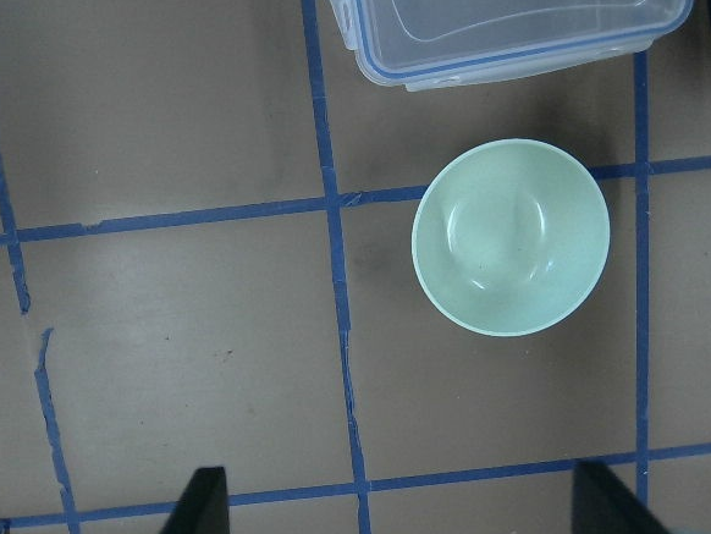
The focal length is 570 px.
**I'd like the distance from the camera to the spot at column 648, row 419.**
18.8 inches or so.

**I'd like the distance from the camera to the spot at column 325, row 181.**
17.1 inches or so.

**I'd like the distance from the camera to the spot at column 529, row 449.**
18.9 inches or so.

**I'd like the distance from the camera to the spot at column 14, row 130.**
16.6 inches or so.

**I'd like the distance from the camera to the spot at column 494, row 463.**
18.9 inches or so.

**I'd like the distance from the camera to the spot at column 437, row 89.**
16.7 inches or so.

